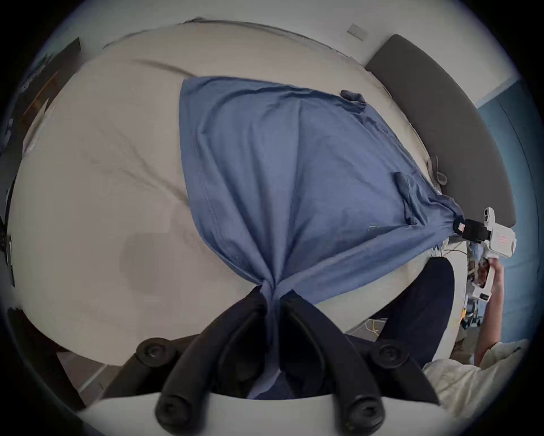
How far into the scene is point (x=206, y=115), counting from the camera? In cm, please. About 21.2 cm.
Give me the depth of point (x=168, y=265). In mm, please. The depth is 170 mm.
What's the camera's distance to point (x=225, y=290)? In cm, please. That's 18.5 cm.
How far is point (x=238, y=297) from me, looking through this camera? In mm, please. It's 187 mm away.
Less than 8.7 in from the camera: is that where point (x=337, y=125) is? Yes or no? No.
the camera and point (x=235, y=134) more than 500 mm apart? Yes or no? No.
